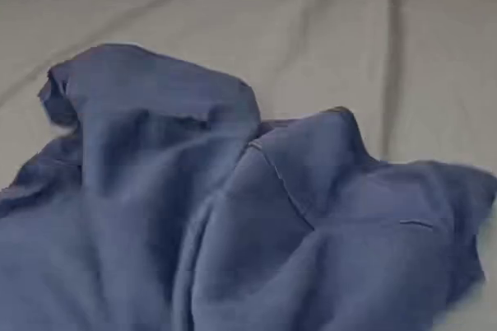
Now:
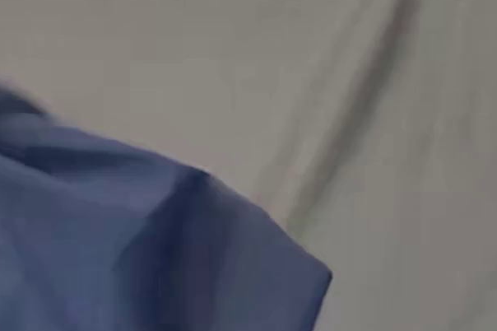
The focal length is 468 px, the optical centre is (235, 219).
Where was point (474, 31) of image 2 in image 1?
[462, 118]
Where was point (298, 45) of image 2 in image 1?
hidden
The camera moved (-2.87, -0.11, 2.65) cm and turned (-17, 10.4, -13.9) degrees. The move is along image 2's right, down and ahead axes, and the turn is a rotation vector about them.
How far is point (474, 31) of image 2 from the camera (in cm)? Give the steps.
Match in image 1: (462, 118)
Lens distortion: too large to triangulate
Depth ≈ 25.7 cm
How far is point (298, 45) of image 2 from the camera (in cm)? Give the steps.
Match in image 1: hidden, so can't triangulate
Depth ≈ 21.9 cm
